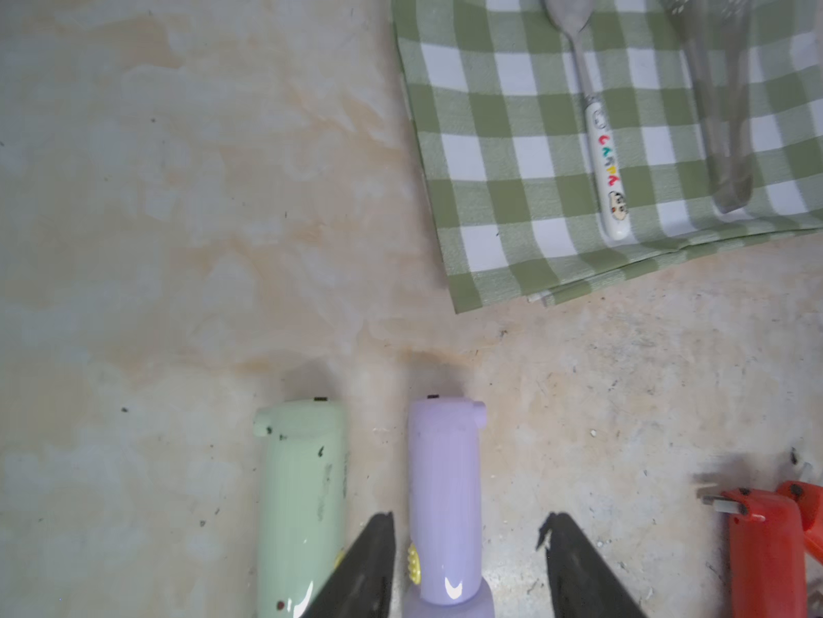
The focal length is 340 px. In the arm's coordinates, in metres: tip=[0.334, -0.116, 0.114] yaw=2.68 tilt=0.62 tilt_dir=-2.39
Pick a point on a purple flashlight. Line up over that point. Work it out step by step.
Purple flashlight: at (444, 482)
Where the gripper would land: (425, 458)
Error right in the image ≈ 0.008 m
Error up in the image ≈ -0.010 m
Image right, in the arm's axes = (cos(yaw), sin(yaw)) = (cos(2.68), sin(2.68)) = (-0.895, 0.445)
Image up, in the arm's axes = (-sin(yaw), cos(yaw)) = (-0.445, -0.895)
Move = error right · image right + error up · image up = 0.008 · (-0.895, 0.445) + (-0.010) · (-0.445, -0.895) = (-0.003, 0.013) m
Target = tip + move = (0.334, -0.116) + (-0.003, 0.013) = (0.331, -0.103) m
Length of the move = √((-0.003)² + 0.013²) = 0.013 m
Lined up to begin with (within 0.02 m)? 0.013 < 0.02, so yes
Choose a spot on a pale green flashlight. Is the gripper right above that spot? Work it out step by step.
Pale green flashlight: at (300, 492)
Where the gripper would land: (425, 458)
Error right in the image ≈ -0.055 m
Error up in the image ≈ -0.009 m
Image right, in the arm's axes = (cos(yaw), sin(yaw)) = (cos(2.68), sin(2.68)) = (-0.895, 0.445)
Image up, in the arm's axes = (-sin(yaw), cos(yaw)) = (-0.445, -0.895)
Move = error right · image right + error up · image up = -0.055 · (-0.895, 0.445) + (-0.009) · (-0.445, -0.895) = (0.053, -0.016) m
Target = tip + move = (0.334, -0.116) + (0.053, -0.016) = (0.387, -0.132) m
Length of the move = √(0.053² + (-0.016)²) = 0.055 m
Lined up (within 0.02 m)? 0.055 ≥ 0.02, so no
